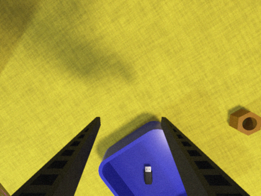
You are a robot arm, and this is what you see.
Prompt: Compute the lateral displacement of the nut from the center of the fingertips. No need to be exact.
Response: Right by 222 millimeters

Prompt: Is the tray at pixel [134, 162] less than 93 millimeters from where the fingers end?
Response: Nope

Prompt: Depth of the nut from the viewer? No need to be exact.
Response: 223 millimeters

Prompt: Check the distance from my fingertips to the USB stick. No need to be exact.
Response: 176 millimeters

